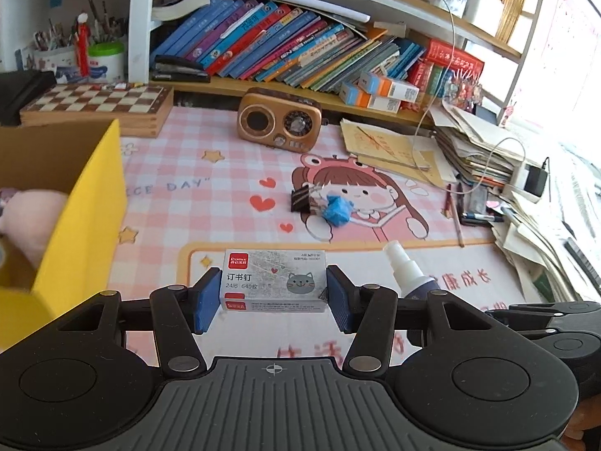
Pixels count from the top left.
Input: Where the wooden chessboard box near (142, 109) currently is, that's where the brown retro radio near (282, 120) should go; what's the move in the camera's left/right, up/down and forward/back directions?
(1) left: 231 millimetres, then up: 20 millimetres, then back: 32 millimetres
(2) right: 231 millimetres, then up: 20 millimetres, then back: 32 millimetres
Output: (1)
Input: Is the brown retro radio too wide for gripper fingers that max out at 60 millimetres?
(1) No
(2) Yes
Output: (2)
